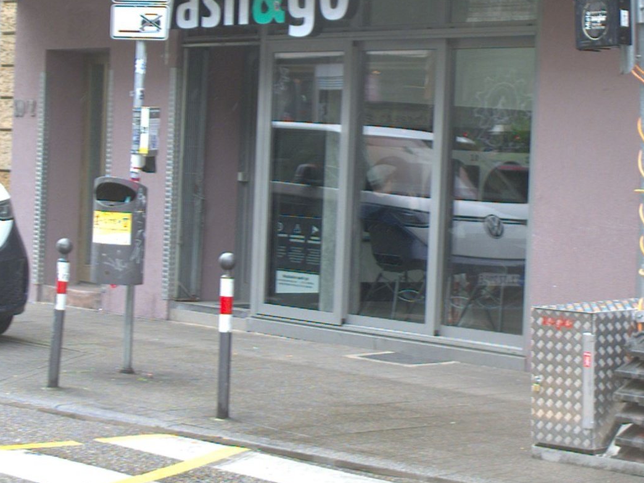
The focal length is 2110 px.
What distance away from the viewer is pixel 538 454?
37.1ft

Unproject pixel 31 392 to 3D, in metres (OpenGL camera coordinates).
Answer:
(-1.84, -0.95, -13.34)

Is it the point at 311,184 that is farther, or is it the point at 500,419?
the point at 311,184

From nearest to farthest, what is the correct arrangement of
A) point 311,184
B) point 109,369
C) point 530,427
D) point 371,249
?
1. point 530,427
2. point 109,369
3. point 371,249
4. point 311,184

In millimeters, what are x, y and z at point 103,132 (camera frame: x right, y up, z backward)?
(-2067, 1026, -19955)

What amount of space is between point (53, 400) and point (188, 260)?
17.2ft

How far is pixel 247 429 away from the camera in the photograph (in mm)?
11904

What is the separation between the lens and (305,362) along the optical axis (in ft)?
50.2

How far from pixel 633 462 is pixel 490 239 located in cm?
870

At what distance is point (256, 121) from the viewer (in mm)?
18488

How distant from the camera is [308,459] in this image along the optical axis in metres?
10.8

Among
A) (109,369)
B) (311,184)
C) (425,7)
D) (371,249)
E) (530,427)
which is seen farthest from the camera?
(311,184)

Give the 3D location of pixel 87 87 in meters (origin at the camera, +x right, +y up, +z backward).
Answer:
(-2.22, 1.45, -19.96)

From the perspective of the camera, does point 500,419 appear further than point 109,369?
No

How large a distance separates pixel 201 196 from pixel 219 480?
26.8 ft

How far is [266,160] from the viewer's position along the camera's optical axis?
60.8 ft

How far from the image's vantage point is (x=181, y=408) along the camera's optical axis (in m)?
12.7

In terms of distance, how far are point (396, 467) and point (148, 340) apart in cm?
607

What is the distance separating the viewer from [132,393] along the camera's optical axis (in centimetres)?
1356

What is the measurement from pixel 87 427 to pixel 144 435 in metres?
0.39

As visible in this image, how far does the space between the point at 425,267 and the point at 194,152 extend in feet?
7.67

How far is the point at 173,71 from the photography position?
18.3 metres
